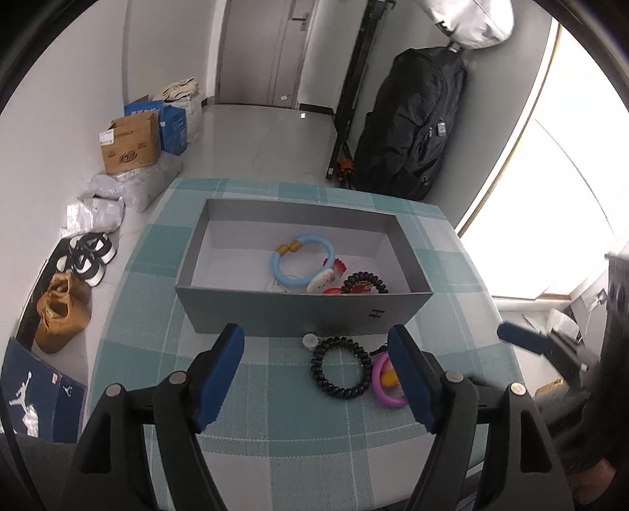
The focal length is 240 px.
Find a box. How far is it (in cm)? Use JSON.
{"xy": [226, 275], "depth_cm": 21.6}
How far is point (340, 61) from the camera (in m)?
1.644
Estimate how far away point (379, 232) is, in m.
0.242
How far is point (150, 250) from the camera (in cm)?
21.4
